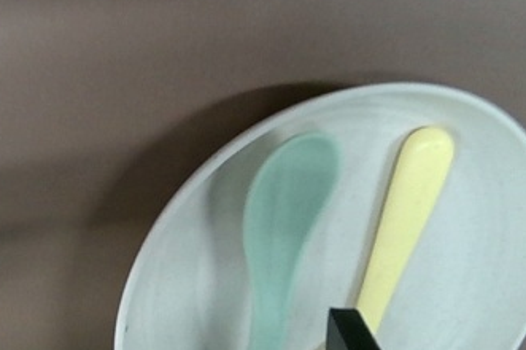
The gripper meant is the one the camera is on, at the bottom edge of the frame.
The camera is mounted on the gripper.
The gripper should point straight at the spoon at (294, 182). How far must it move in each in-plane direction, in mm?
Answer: 51 millimeters to the right, 30 millimeters up
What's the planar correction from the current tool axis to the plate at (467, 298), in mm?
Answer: 147 millimeters to the right, 40 millimeters down
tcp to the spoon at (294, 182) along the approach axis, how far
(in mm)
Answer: approximately 66 millimeters
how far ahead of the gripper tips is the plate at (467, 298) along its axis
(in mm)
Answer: approximately 128 millimeters
